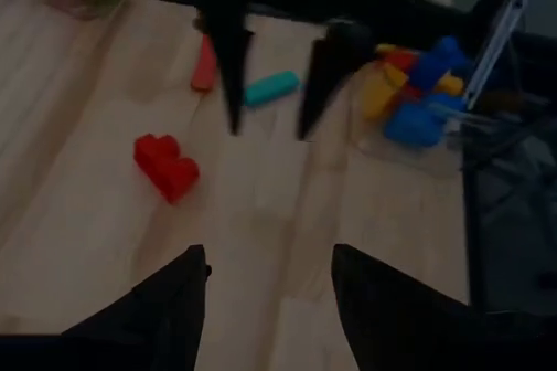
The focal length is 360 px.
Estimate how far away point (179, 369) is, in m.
0.077
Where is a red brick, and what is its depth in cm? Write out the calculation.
Location: (165, 166)
Opposite edges: (143, 136), (188, 190)
Size in the image = √((188 - 143)² + (190 - 136)²) = 70 px
Physical size ≈ 6.8 cm
Depth = focal length × physical size / size in the image = 360 × 6.8 / 70 = 35.0 cm
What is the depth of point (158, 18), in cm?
45.9
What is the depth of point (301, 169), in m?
0.401
